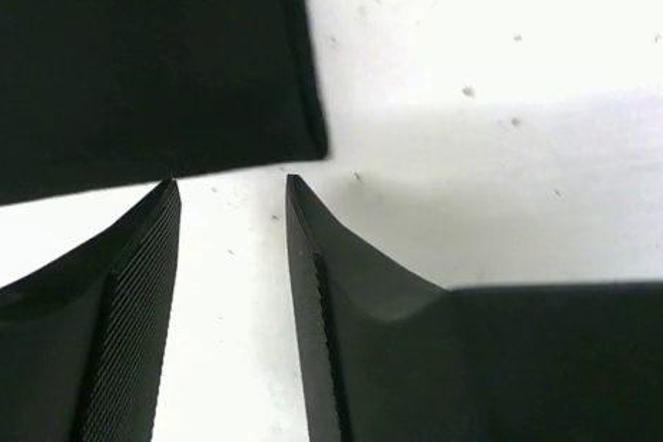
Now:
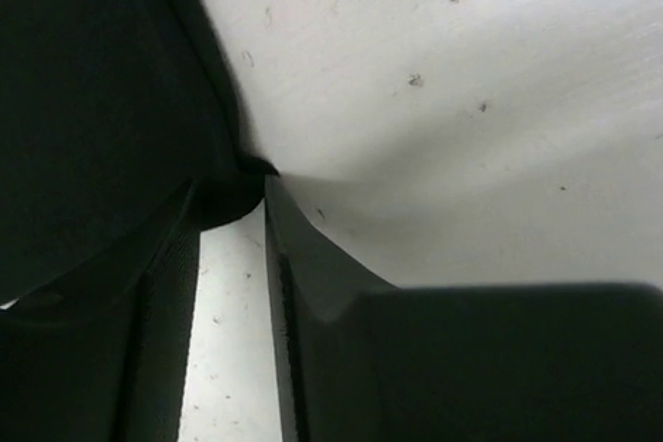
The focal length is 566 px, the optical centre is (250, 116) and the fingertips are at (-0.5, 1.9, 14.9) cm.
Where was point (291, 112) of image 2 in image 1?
[358, 92]
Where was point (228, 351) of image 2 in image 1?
[242, 279]
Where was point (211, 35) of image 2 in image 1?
[304, 16]
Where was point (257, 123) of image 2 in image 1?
[324, 95]
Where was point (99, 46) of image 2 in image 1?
out of view
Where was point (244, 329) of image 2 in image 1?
[257, 263]
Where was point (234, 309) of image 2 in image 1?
[253, 244]
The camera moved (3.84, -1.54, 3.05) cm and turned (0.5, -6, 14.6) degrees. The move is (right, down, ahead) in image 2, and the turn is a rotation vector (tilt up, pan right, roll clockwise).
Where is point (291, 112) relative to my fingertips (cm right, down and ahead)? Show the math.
Match in image 1: (358, 92)
Lens distortion: small
Corrected for the turn = (358, 92) rotated by (-0.5, 6, -14.6) degrees = (411, 62)
Parallax in x = 411 - 291 = 120 px
Pixels from centre = 411 - 250 = 161 px
Depth = (focal length * move right - pixels from centre * move ahead) / parallax = (566 * 3.84 - 161 * 3.05) / 120 = (2173.44 - 491.05) / 120 = 1682.39 / 120 = 14.0 cm
Right of the camera = (x - centre x) * depth / focal length = (291 - 250) * 14.0 / 566 = 1.0 cm
Down from the camera = (y - centre y) * depth / focal length = (112 - 116) * 14.0 / 566 = -0.1 cm
From the fingertips = (right, down, depth) - fingertips = (1.0, -0.1, 14.0) - (-0.5, 1.9, 14.9) = (1.5, -2.0, -0.9) cm
Between the fingers? no
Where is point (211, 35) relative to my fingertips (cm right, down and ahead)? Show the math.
Match in image 1: (304, 16)
Lens distortion: small
Corrected for the turn = (304, 16) rotated by (-0.5, 6, -14.6) degrees = (337, 2)
Parallax in x = 337 - 211 = 126 px
Pixels from centre = 337 - 250 = 87 px
Depth = (focal length * move right - pixels from centre * move ahead) / parallax = (566 * 3.84 - 87 * 3.05) / 126 = (2173.44 - 265.35) / 126 = 1908.09 / 126 = 15.1 cm
Right of the camera = (x - centre x) * depth / focal length = (211 - 250) * 15.1 / 566 = -1.0 cm
Down from the camera = (y - centre y) * depth / focal length = (35 - 116) * 15.1 / 566 = -2.2 cm
From the fingertips = (right, down, depth) - fingertips = (-1.0, -2.2, 15.1) - (-0.5, 1.9, 14.9) = (-0.5, -4.1, 0.2) cm
Between the fingers? no
